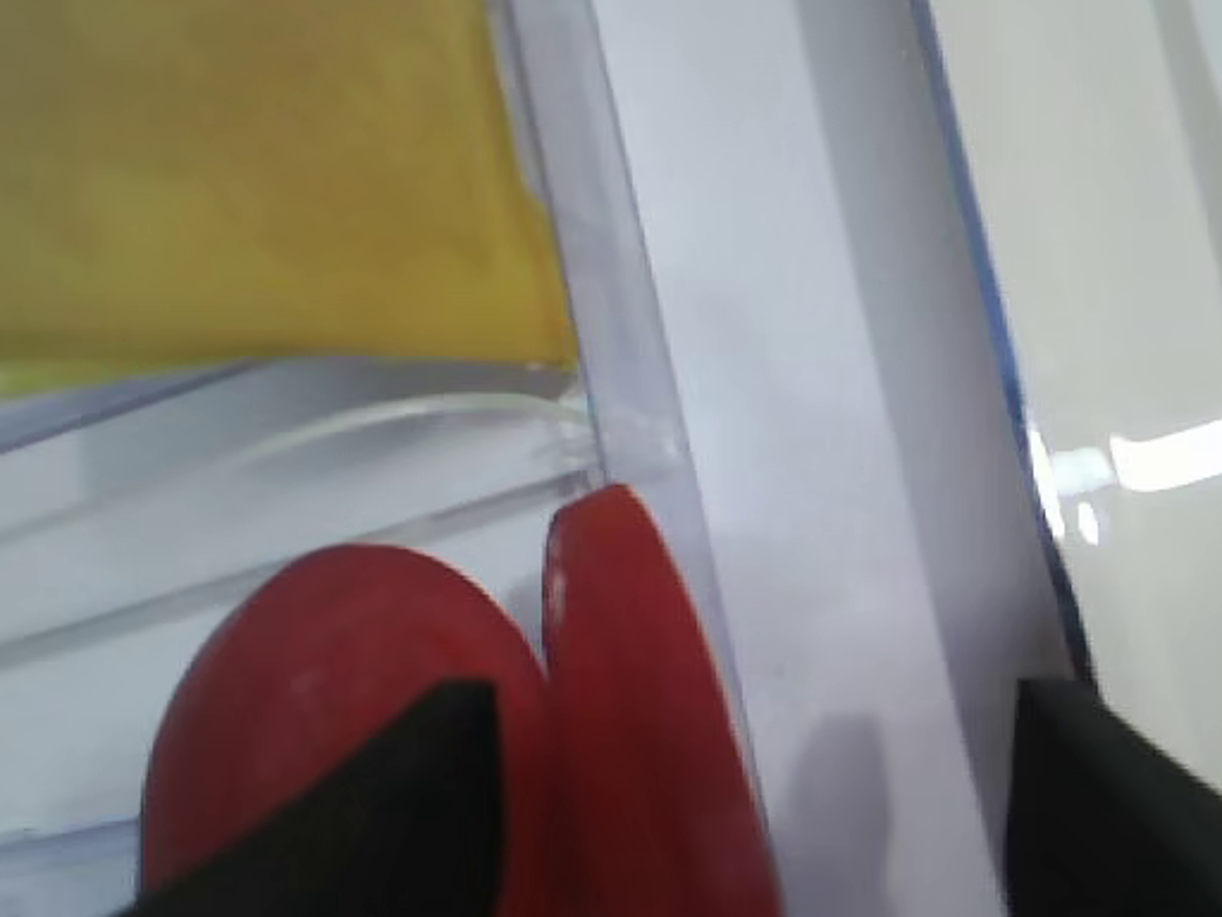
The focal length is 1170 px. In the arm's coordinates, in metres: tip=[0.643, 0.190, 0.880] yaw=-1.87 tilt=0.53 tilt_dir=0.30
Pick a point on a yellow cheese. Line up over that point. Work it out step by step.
Yellow cheese: at (251, 168)
Where the gripper would land: (868, 702)
Offset right in the picture ≈ -0.065 m
Offset up in the picture ≈ 0.069 m
Picture right, in the arm's axes = (cos(yaw), sin(yaw)) = (cos(-1.87), sin(-1.87)) = (-0.295, -0.956)
Picture up, in the arm's axes = (-sin(yaw), cos(yaw)) = (0.956, -0.295)
Move = offset right × picture right + offset up × picture up = -0.065 × (-0.295, -0.956) + 0.069 × (0.956, -0.295) = (0.085, 0.042) m
New position = tip + move = (0.643, 0.190) + (0.085, 0.042) = (0.728, 0.232) m
Length of the move = √(0.085² + 0.042²) = 0.095 m
Lined up before moving (within 0.02 m)? 0.095 ≥ 0.02, so no
